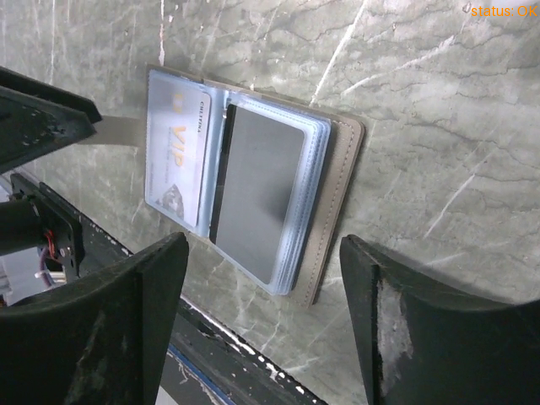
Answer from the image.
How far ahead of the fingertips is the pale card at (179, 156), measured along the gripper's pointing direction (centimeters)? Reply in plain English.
The along-axis distance from the fingertips to the pale card at (179, 156) works out to 7.2cm.
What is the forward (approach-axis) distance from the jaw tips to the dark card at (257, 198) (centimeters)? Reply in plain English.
Looking down the gripper's axis, the fingertips are behind the dark card at (257, 198) by 2.9cm.
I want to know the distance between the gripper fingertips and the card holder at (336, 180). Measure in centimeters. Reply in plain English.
The straight-line distance between the gripper tips and the card holder at (336, 180) is 4.1cm.
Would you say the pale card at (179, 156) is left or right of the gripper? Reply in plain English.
Relative to the end effector, the pale card at (179, 156) falls on the left.
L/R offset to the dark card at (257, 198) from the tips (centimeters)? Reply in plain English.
The TCP must translate sideways to align with the dark card at (257, 198), by 0.7cm left.
